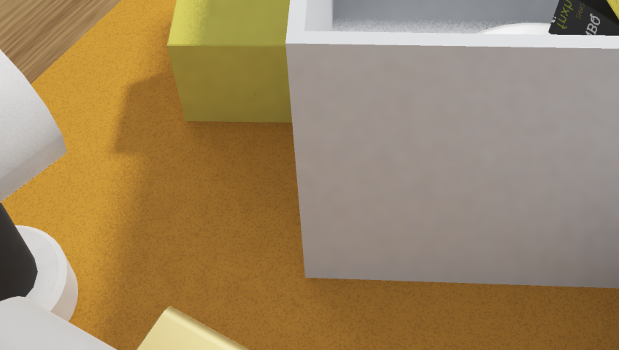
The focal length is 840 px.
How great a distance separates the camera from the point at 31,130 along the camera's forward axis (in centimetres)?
31.6

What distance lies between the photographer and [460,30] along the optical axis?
2.253 feet

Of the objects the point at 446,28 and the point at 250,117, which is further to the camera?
the point at 446,28

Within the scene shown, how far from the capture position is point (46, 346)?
29.6cm

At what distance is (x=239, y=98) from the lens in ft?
2.031

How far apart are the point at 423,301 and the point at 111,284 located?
20.9cm

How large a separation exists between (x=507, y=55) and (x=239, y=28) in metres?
0.252

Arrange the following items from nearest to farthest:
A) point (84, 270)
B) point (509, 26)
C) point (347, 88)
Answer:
point (347, 88), point (84, 270), point (509, 26)

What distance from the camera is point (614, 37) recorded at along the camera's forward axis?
1.235 ft

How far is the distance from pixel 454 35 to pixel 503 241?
17.3cm

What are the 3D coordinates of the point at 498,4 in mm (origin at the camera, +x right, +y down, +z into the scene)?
(159, -144, 703)

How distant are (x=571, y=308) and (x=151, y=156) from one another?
0.316 metres

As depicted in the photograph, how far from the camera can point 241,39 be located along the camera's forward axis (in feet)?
1.893

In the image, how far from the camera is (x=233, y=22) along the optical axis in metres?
0.587

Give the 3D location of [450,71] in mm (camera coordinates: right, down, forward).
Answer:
(66, -48, 391)

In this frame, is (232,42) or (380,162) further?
(232,42)

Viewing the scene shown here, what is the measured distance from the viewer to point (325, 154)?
0.448 meters
